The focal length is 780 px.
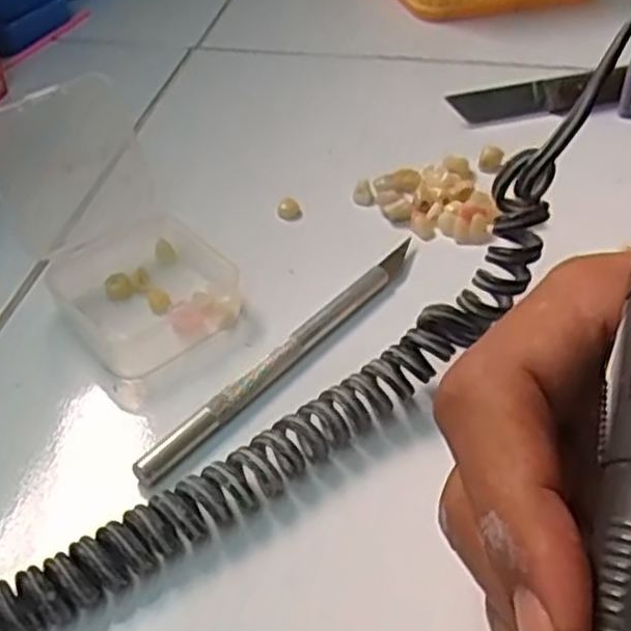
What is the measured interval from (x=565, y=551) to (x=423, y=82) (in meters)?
0.357

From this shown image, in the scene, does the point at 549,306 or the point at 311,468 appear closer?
the point at 549,306

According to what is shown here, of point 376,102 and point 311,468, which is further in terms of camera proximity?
point 376,102

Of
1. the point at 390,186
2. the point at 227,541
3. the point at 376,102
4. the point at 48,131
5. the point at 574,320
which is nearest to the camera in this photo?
the point at 574,320

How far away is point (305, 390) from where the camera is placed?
25.6cm

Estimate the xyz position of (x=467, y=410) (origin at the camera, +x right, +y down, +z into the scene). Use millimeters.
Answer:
(29, 18, 150)

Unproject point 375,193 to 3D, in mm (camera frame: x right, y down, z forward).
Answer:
(25, -52, 329)

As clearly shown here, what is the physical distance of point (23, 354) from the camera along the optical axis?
26.3 cm

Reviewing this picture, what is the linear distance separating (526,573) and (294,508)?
4.02 inches

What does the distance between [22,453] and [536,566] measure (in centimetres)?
17.1

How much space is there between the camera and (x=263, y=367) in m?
0.257

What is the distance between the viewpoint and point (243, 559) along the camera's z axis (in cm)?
21.5

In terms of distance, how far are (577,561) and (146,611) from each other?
11.9cm

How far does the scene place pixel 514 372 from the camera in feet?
0.496

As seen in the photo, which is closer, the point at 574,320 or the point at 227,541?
the point at 574,320

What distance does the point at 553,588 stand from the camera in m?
0.130

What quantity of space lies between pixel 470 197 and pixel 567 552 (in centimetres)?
21.0

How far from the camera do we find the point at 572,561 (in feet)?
0.434

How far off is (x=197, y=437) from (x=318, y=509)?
0.139 ft

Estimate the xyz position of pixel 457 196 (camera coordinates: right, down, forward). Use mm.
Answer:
(59, -49, 325)

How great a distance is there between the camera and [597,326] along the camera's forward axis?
16.3 centimetres

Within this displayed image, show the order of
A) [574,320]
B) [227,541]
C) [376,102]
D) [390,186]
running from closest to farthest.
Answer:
[574,320], [227,541], [390,186], [376,102]

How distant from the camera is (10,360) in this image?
0.262 metres
